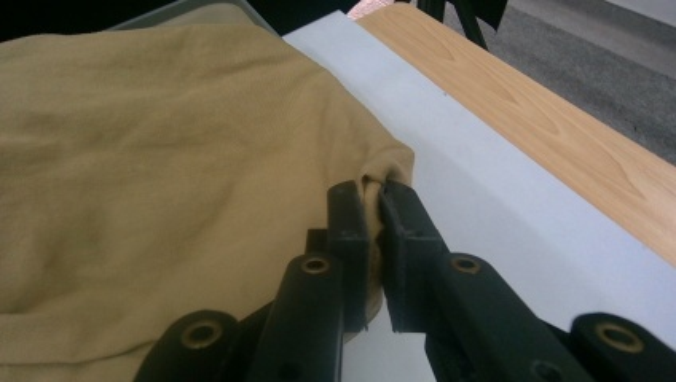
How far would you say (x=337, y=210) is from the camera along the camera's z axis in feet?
0.29

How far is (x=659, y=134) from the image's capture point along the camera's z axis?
1.10 meters

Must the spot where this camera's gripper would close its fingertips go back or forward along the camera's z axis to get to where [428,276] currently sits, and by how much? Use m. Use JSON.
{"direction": "back", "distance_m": 0.038}

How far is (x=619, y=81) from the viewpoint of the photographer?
1.24 meters

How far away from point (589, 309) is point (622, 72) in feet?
4.79

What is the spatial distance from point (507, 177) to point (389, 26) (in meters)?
0.28

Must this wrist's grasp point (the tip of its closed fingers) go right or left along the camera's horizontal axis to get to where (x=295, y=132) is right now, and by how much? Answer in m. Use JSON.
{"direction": "left", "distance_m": 0.032}

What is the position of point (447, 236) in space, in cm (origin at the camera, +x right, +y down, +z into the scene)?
(8.2, 3.4, 25.9)

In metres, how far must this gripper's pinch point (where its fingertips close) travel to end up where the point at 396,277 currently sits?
0.04

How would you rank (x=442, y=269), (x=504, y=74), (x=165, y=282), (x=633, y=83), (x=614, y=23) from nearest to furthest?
(x=442, y=269), (x=165, y=282), (x=504, y=74), (x=633, y=83), (x=614, y=23)

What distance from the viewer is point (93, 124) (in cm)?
18.1

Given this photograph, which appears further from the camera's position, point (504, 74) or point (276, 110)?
point (504, 74)

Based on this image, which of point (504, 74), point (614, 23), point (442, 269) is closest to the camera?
point (442, 269)

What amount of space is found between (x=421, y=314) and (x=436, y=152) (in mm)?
244

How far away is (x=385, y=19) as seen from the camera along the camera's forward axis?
460 mm

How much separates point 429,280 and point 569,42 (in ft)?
5.58

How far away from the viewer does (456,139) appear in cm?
30.9

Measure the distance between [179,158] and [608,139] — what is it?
357mm

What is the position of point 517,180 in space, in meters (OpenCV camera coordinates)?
(0.145, -0.008, 0.278)

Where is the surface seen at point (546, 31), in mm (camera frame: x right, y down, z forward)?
(863, -661, 1422)

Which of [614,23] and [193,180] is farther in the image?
[614,23]

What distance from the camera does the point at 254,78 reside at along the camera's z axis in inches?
8.01

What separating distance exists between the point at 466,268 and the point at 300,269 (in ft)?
0.11

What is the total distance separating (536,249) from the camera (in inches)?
9.61

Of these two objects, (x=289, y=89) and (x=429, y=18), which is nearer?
(x=289, y=89)

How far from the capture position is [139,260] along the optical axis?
0.16m

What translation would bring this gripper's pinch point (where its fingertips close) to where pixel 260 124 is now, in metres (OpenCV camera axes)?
(-0.052, -0.044, 0.084)
